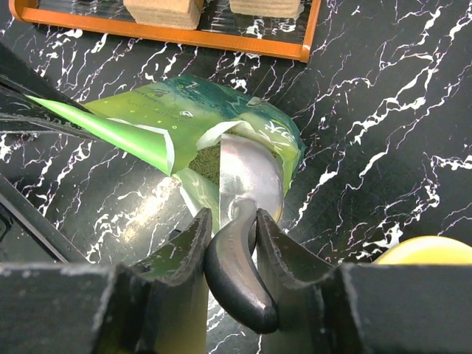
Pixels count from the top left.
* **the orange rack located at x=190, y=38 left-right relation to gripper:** Left
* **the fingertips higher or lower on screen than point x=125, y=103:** Lower
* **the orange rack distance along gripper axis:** 14.2 inches
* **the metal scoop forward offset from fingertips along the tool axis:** 1.0 inches
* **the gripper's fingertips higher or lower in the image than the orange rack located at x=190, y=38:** Lower
